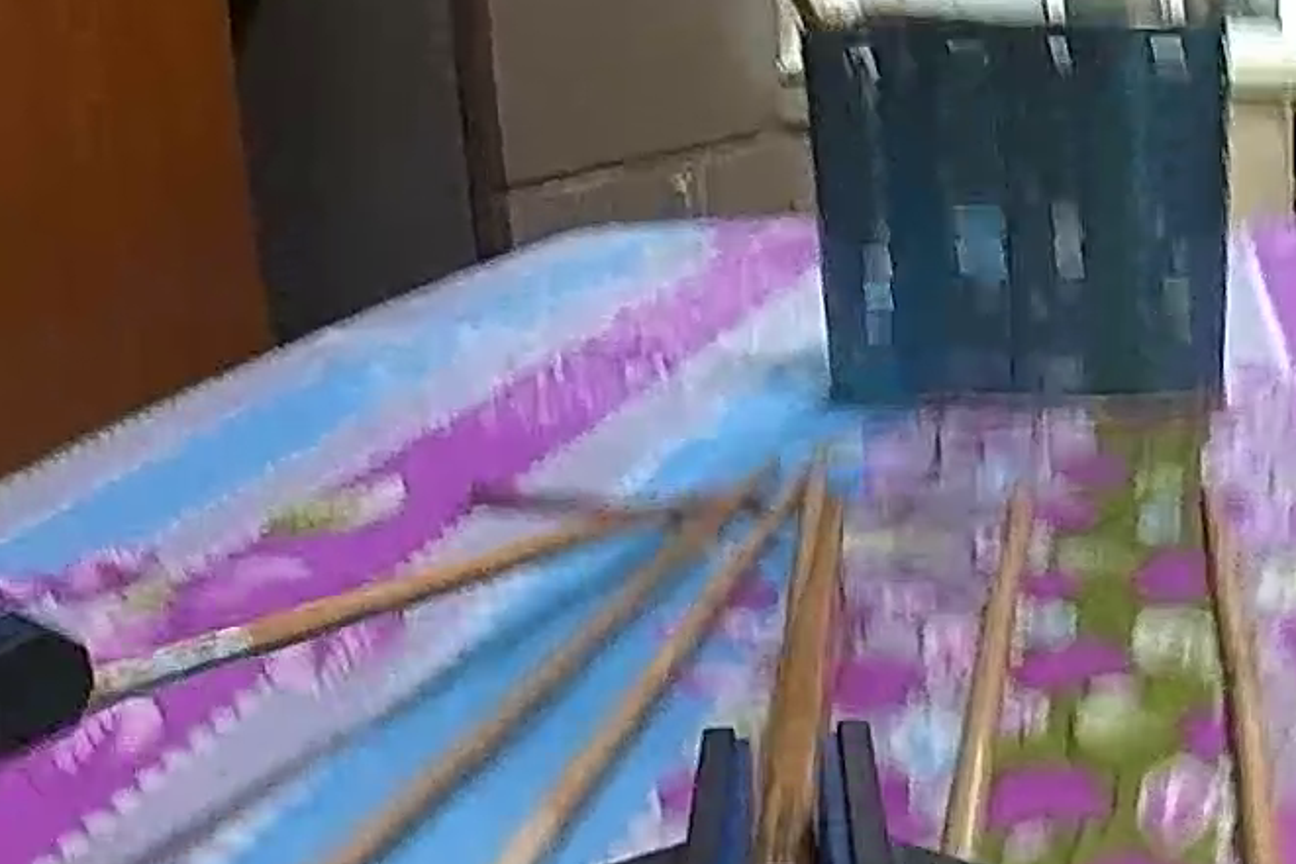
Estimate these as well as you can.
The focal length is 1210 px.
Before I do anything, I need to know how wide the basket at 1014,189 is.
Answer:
5.6 inches
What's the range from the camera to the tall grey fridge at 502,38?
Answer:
39.6 inches
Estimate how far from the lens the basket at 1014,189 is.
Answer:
15.2 inches
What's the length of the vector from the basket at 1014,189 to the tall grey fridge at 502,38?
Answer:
30.1 inches
